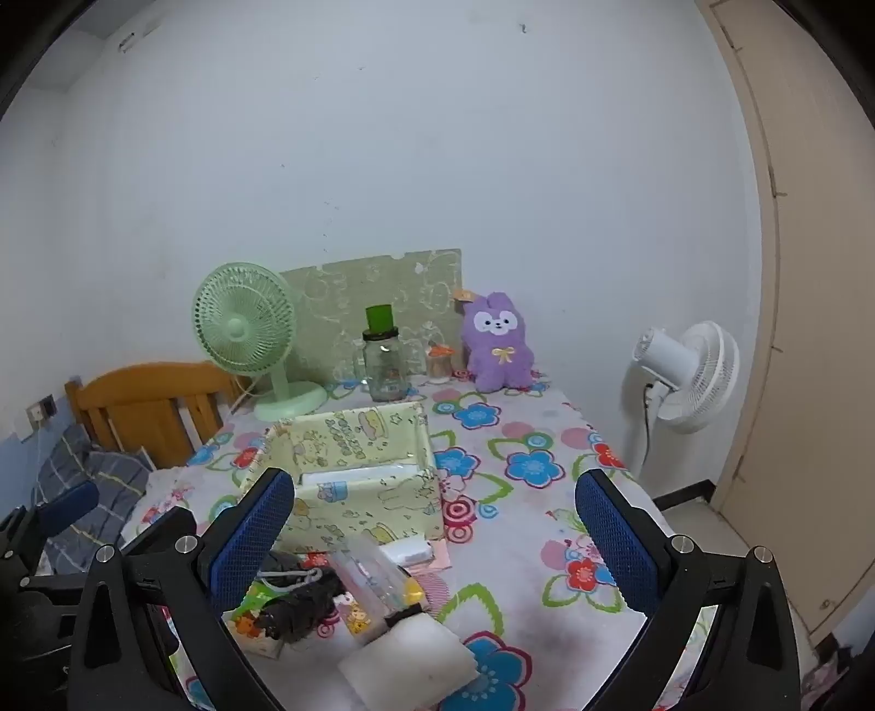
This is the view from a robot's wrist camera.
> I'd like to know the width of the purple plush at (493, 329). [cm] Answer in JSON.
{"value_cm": 11.8}
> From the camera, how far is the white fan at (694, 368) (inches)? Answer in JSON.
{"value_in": 23.9}
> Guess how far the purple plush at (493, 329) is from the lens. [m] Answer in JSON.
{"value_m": 0.661}
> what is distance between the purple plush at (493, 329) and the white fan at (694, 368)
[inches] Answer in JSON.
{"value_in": 19.2}
